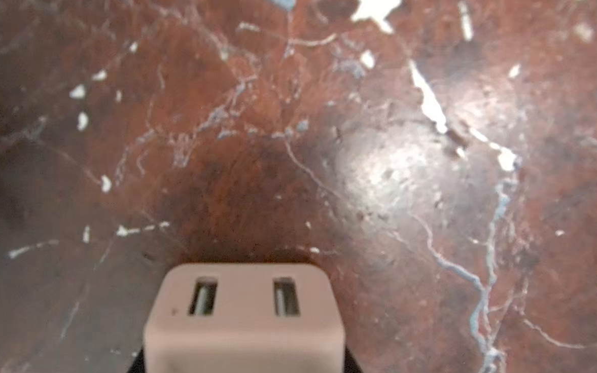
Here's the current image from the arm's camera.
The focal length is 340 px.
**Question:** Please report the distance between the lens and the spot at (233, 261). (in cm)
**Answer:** roughly 8.8 cm

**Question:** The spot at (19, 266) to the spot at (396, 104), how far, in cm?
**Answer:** roughly 10.1 cm

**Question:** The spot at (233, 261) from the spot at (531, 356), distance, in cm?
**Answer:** roughly 8.9 cm

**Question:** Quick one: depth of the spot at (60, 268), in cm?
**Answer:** roughly 8.3 cm

